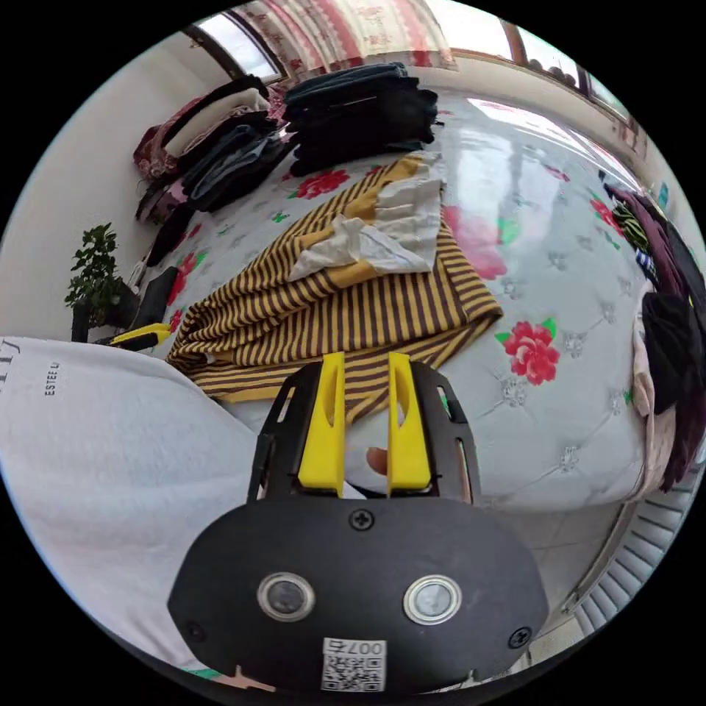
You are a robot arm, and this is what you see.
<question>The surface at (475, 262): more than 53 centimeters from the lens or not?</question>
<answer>No.</answer>
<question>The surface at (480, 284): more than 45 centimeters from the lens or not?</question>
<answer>No.</answer>
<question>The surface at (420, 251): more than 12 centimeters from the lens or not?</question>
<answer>Yes.</answer>
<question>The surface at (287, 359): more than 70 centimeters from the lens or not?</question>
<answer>No.</answer>
